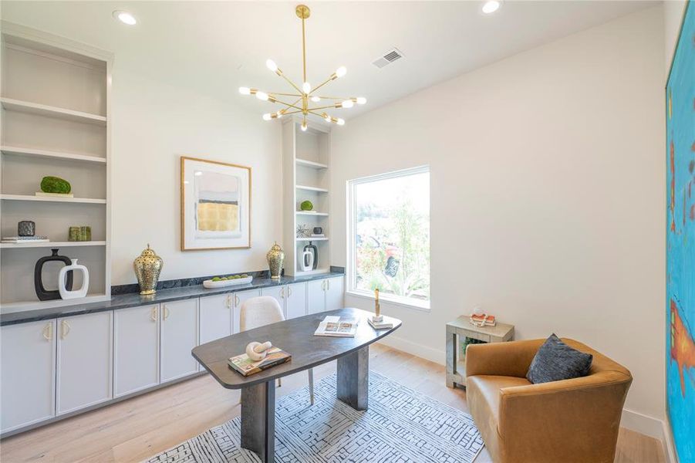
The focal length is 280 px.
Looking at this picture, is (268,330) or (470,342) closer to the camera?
(268,330)

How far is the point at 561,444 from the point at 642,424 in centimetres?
109

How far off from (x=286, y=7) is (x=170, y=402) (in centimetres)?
332

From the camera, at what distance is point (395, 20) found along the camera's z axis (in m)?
2.17

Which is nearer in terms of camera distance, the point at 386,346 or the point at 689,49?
the point at 689,49

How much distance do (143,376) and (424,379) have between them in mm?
2608

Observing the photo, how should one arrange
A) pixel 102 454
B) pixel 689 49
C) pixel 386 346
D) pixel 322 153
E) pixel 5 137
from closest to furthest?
pixel 689 49
pixel 102 454
pixel 5 137
pixel 386 346
pixel 322 153

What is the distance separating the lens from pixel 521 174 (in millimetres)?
2562

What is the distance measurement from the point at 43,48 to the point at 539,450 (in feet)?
15.0

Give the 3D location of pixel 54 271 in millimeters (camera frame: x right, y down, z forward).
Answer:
(-2566, 348, 2463)

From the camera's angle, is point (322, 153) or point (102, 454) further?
point (322, 153)

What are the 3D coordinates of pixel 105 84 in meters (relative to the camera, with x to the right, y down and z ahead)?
(-2.34, -1.42, 2.72)

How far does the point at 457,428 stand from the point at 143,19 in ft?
12.9

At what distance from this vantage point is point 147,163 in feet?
9.77

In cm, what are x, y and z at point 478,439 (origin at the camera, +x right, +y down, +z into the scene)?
(93, 147, 199)

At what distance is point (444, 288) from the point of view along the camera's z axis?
3.10m

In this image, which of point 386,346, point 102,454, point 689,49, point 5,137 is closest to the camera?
point 689,49

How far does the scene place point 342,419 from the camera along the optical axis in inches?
87.0

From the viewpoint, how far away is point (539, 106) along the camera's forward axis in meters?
2.46

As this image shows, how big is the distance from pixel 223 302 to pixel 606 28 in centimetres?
412

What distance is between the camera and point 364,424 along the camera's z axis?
7.07ft

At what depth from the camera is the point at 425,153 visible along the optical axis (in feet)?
10.7

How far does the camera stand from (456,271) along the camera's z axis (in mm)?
3004
